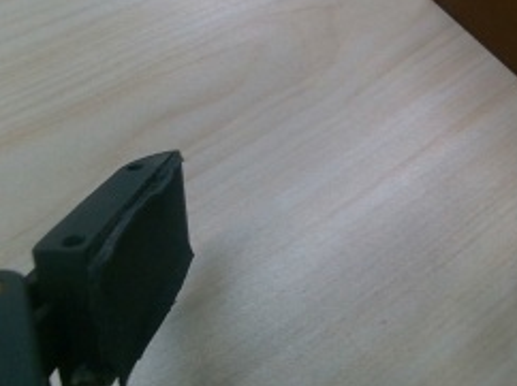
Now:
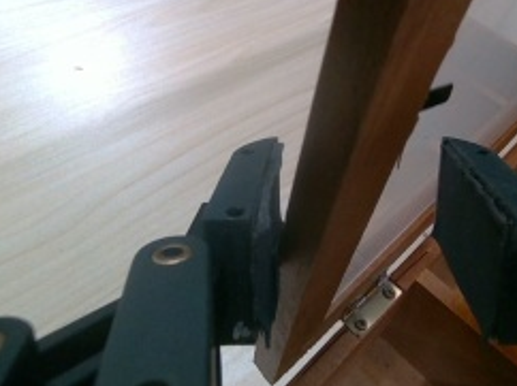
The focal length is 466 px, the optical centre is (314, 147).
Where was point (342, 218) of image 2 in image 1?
on the gripper
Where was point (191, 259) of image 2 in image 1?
on the gripper
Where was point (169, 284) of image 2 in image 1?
on the gripper
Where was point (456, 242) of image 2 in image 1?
on the gripper
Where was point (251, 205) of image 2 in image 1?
on the gripper
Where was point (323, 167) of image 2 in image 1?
on the gripper
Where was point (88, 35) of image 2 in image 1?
out of view
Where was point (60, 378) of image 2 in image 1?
on the gripper
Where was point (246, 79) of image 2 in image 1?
out of view
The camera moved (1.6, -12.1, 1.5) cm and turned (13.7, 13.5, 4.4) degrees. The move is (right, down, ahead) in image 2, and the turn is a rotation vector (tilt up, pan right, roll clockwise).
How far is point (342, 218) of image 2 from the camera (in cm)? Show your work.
Match in image 1: it moves with the camera, so can't triangulate
Estimated depth ≈ 7.8 cm
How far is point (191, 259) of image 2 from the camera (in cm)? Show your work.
Match in image 1: it moves with the camera, so can't triangulate
Estimated depth ≈ 6.8 cm
